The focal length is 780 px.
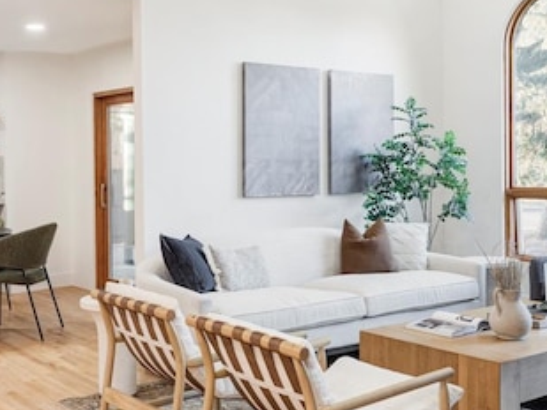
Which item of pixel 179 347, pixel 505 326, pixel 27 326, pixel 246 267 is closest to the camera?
pixel 179 347

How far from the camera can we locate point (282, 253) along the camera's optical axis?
5.55 meters

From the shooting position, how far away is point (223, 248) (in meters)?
5.09

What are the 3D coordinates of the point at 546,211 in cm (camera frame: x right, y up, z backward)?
(230, -4, -691)

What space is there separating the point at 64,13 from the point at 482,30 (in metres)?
3.76

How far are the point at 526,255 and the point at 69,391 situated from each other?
427 cm

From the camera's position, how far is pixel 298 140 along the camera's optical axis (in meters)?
6.25

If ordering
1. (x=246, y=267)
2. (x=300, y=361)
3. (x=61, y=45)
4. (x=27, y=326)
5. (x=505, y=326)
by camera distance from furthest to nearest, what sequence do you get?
(x=61, y=45) > (x=27, y=326) > (x=246, y=267) > (x=505, y=326) > (x=300, y=361)

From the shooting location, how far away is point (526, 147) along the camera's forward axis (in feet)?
23.0

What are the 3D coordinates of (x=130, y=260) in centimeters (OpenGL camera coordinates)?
(-139, -54, -747)

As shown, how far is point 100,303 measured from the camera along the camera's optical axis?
11.1 ft

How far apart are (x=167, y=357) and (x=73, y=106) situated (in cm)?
532

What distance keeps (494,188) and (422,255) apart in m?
1.61

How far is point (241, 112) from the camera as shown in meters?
5.88

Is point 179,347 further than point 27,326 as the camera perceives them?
No

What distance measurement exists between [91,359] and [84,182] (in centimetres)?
311

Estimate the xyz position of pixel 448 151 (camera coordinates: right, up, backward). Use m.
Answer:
(1.47, 0.46, -6.73)

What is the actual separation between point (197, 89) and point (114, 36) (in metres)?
1.65

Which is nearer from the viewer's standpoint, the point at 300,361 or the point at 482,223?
the point at 300,361

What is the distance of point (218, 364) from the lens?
312cm

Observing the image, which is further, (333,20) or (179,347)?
(333,20)

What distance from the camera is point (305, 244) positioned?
5.73 meters

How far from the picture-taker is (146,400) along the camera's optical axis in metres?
4.28
